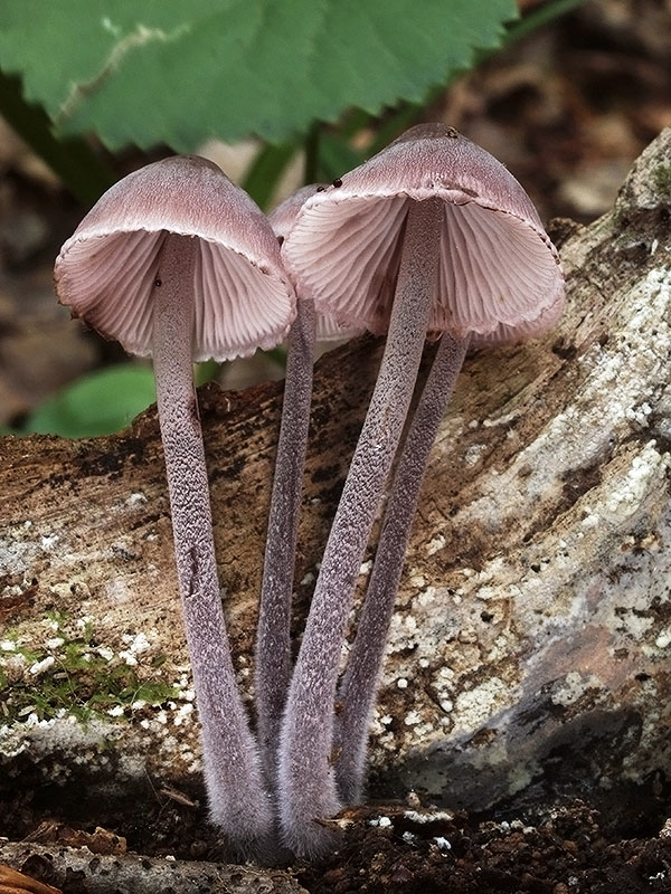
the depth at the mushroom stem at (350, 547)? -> 0.132 m
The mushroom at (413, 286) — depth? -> 0.131 m
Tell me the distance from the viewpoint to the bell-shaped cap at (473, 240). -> 0.140 m
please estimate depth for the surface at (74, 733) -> 0.135 m
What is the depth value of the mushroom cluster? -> 0.138 m
